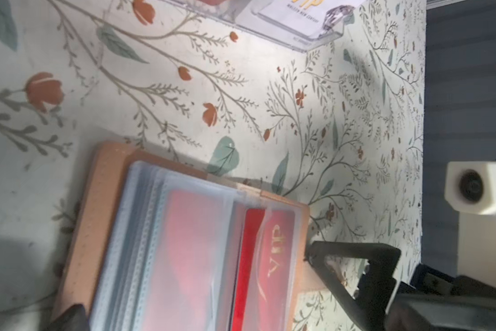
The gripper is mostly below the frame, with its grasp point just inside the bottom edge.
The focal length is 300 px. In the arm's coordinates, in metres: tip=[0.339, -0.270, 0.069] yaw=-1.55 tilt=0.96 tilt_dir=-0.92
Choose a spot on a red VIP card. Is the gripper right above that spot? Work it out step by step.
Red VIP card: pixel (261, 302)
Going straight down, the gripper lands at: (160, 289)
Offset right in the picture ~ 0.075 m
Offset up in the picture ~ -0.032 m
Picture right, in the arm's axes = (cos(yaw), sin(yaw)) = (cos(-1.55), sin(-1.55)) = (0.021, -1.000)
Picture up, in the arm's axes = (-sin(yaw), cos(yaw)) = (1.000, 0.021)
Move = offset right * picture right + offset up * picture up = 0.075 * (0.021, -1.000) + (-0.032) * (1.000, 0.021) = (-0.030, -0.076) m
New position = tip + move = (0.339, -0.270) + (-0.030, -0.076) = (0.309, -0.346) m
Distance to move = sqrt((-0.030)**2 + (-0.076)**2) = 0.082 m
Lined up (within 0.02 m)? 0.082 >= 0.02, so no
